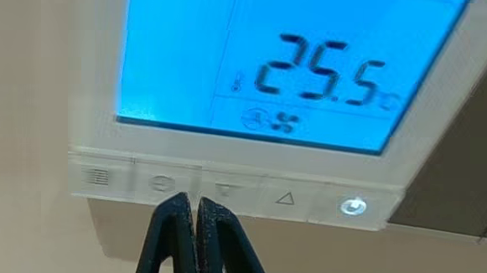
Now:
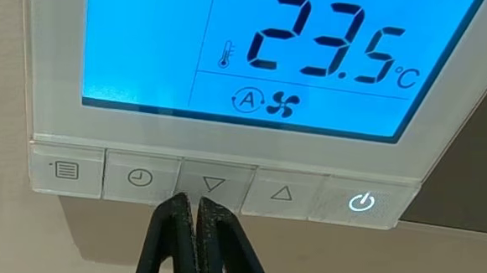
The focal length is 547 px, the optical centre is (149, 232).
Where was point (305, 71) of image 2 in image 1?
[303, 96]
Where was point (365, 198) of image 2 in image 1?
[356, 202]
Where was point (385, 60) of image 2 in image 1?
[370, 87]
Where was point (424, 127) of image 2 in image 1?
[405, 142]
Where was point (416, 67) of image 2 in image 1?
[396, 92]
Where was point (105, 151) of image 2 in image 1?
[133, 161]
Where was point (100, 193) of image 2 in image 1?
[127, 196]
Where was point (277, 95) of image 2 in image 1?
[280, 115]
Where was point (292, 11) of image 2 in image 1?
[292, 47]
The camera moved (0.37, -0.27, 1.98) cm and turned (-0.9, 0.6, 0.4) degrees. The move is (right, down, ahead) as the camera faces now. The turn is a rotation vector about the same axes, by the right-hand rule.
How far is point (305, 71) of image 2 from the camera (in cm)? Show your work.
In image 1: (303, 96)
Lens distortion: small
Without the rotation = (303, 96) rotated by (0.9, -0.6, -0.4) degrees = (296, 86)
Parallax in y = 86 − 71 = 15 px
Pixels from centre = 86 − 232 = -146 px
Depth = (focal length × move down − pixels from centre × move ahead) / parallax = (547 × (-0.27) − (-146) × 1.98) / 15 = (-147.69 − (-289.08)) / 15 = 141.39 / 15 = 9.4 cm
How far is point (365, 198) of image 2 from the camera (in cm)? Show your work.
In image 1: (356, 202)
Lens distortion: small
Without the rotation = (356, 202) rotated by (0.9, -0.6, -0.4) degrees = (349, 192)
Parallax in x = 349 − 365 = -16 px
Pixels from centre = 349 − 149 = 200 px
Depth = (focal length × move right − pixels from centre × move ahead) / parallax = (547 × 0.37 − 200 × 1.98) / (-16) = (202.39 − 396) / (-16) = -193.61 / (-16) = 12.1 cm
